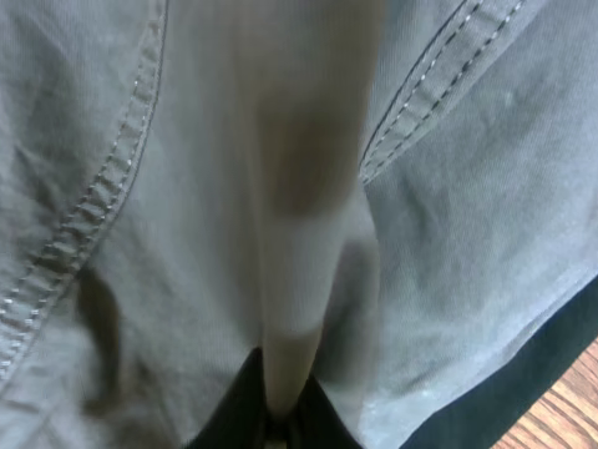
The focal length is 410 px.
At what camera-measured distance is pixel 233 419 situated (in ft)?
0.201

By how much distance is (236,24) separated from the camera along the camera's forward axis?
118 millimetres

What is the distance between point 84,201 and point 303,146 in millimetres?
80

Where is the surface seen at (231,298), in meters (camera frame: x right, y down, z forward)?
(-0.023, 0.025, 0.138)

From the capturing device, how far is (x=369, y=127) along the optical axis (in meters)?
0.128

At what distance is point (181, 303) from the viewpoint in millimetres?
145

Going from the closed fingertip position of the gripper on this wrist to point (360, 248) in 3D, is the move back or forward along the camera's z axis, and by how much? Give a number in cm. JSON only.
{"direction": "forward", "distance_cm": 4.0}

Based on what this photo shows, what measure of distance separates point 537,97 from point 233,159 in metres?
0.096

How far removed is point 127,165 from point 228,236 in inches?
1.67

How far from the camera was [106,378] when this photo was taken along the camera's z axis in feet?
0.509

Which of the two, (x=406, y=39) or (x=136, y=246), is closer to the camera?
(x=406, y=39)

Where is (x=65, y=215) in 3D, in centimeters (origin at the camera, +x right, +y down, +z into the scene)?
(-8.3, -0.3, 13.9)

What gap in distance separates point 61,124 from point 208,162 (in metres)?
0.053

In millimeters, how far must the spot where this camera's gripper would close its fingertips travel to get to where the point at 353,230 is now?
55

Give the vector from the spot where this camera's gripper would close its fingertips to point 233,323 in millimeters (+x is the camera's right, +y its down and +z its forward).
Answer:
(-17, 1, 46)

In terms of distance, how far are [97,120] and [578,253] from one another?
0.564ft

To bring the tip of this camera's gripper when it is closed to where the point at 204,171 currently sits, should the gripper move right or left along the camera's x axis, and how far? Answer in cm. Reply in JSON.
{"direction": "left", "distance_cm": 2.5}

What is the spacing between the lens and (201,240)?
135 mm

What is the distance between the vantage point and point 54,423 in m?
0.159

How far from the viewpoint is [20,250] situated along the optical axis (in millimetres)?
139

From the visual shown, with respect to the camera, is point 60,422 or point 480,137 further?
point 60,422

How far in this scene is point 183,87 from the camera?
0.125 metres

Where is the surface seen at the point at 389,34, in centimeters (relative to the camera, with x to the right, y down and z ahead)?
(2.6, -5.5, 11.9)

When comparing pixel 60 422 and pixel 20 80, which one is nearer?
pixel 20 80

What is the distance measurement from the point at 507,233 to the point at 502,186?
16 mm
